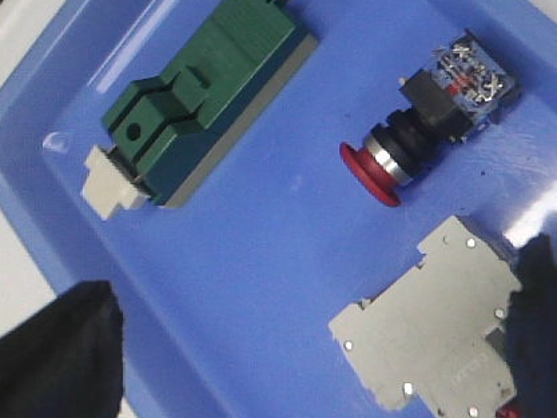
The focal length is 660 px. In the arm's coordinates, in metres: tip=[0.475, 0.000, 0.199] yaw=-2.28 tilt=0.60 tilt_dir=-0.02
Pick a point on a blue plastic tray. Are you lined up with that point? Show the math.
Blue plastic tray: pixel (233, 281)
Where the gripper would land, going straight down: (458, 295)
Error right in the image ~ -0.118 m
Error up in the image ~ -0.002 m
Image right, in the arm's axes = (cos(yaw), sin(yaw)) = (cos(-2.28), sin(-2.28)) = (-0.651, -0.759)
Image up, in the arm's axes = (-sin(yaw), cos(yaw)) = (0.759, -0.651)
Move = error right * image right + error up * image up = -0.118 * (-0.651, -0.759) + (-0.002) * (0.759, -0.651) = (0.075, 0.091) m
Target = tip + move = (0.475, 0.000) + (0.075, 0.091) = (0.550, 0.091) m
Distance to move = sqrt(0.075**2 + 0.091**2) = 0.118 m
Lined up (within 0.02 m)? 0.118 >= 0.02, so no
